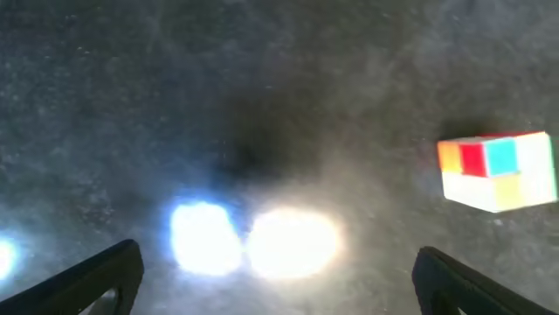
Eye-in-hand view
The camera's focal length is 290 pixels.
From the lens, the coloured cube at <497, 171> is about 0.20 m away.
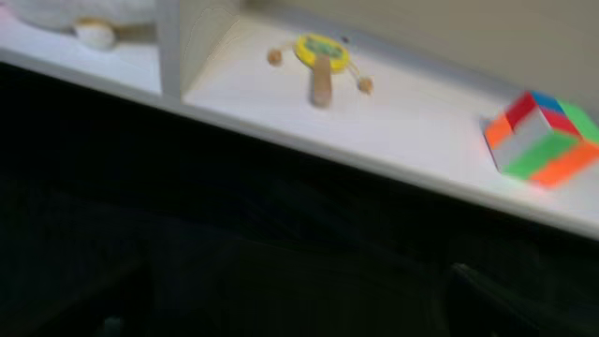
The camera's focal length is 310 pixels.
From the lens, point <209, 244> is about 0.23 m away.
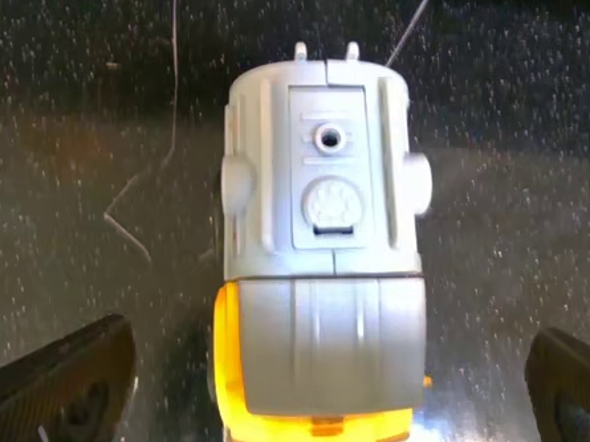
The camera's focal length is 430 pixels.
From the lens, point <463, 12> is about 0.18 m away.
